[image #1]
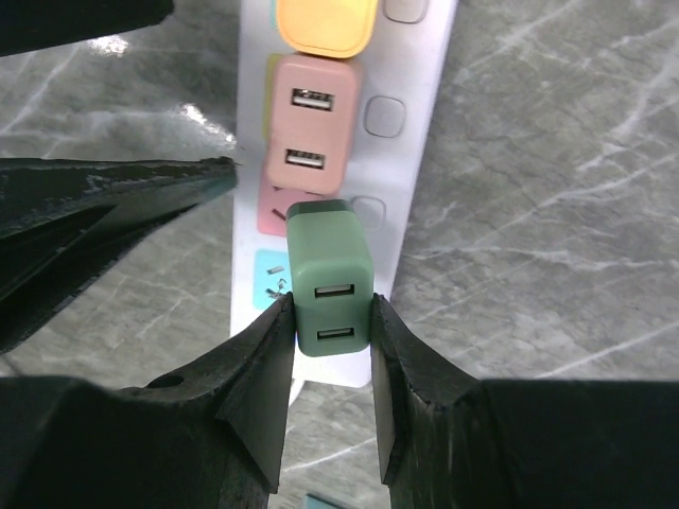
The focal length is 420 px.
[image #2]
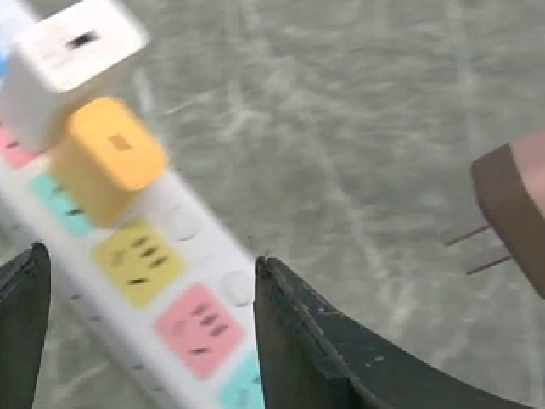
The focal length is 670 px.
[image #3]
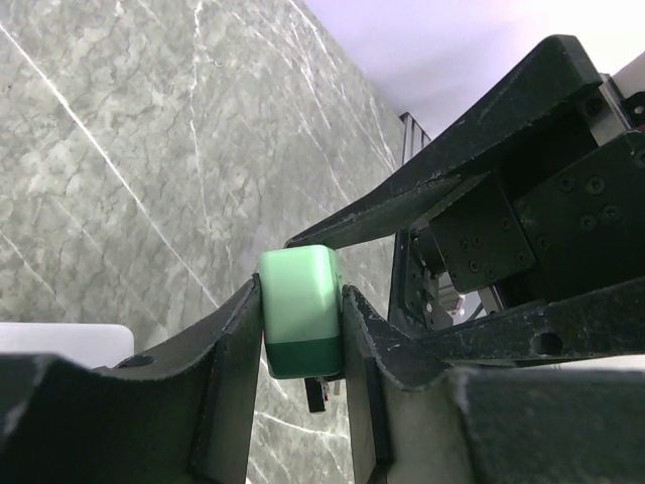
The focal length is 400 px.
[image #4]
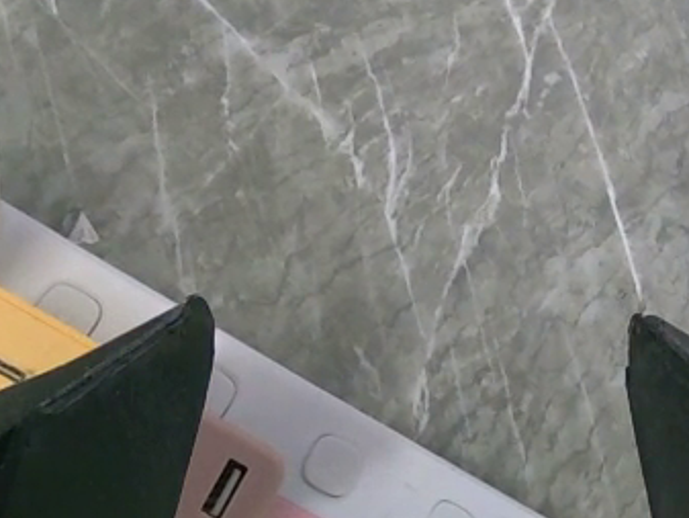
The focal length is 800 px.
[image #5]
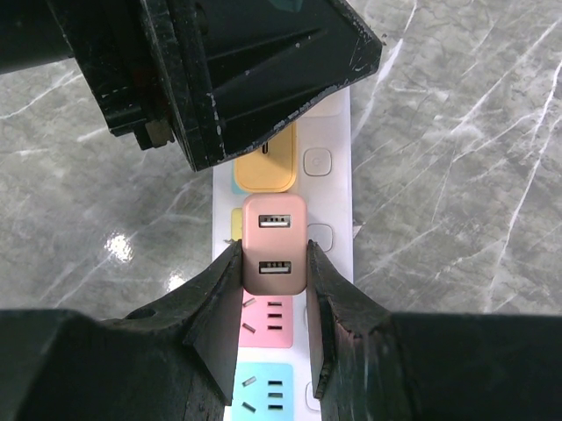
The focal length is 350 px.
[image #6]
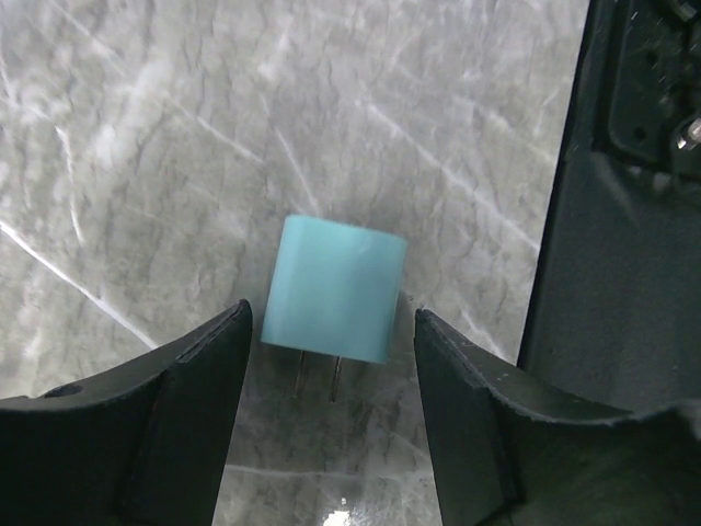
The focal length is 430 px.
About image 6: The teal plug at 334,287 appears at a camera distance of 5.4 inches.
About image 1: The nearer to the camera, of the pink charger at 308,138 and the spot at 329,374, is the pink charger at 308,138.
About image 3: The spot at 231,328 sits 3.8 inches from the camera.
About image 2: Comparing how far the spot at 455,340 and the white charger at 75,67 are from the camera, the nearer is the white charger at 75,67.
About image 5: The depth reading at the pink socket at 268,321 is 6.9 inches.
